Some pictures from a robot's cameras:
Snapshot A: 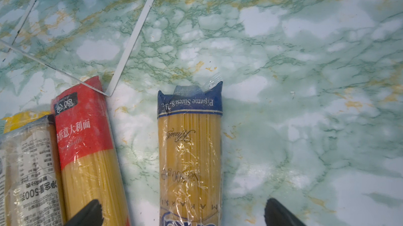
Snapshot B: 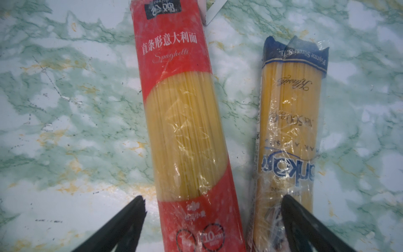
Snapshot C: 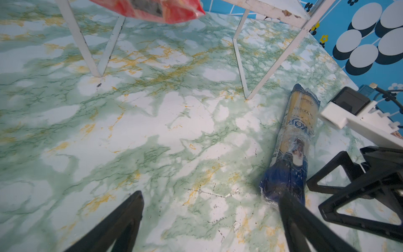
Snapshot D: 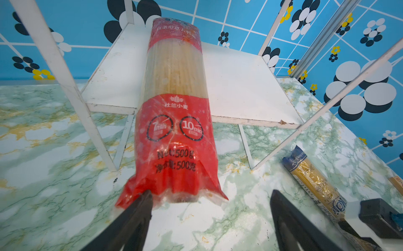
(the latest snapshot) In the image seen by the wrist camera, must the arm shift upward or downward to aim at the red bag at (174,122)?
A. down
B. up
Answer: B
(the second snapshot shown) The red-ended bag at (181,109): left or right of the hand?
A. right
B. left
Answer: B
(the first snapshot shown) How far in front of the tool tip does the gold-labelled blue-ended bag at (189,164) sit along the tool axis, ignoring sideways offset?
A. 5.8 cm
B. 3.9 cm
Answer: A
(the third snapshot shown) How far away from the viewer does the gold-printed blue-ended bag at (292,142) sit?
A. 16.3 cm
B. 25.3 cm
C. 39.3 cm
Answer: B
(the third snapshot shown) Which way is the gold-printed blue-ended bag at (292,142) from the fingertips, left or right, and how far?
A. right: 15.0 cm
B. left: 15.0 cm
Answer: A
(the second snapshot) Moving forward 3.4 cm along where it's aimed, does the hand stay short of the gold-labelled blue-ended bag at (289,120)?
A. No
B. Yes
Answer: B
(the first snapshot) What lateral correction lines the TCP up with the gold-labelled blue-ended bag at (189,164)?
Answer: right: 1.0 cm
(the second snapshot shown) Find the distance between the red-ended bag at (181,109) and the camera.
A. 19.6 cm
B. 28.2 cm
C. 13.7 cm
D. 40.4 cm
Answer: C
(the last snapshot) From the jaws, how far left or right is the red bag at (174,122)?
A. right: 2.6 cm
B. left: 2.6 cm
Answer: B
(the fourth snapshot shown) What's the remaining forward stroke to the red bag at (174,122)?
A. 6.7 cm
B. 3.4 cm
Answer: B
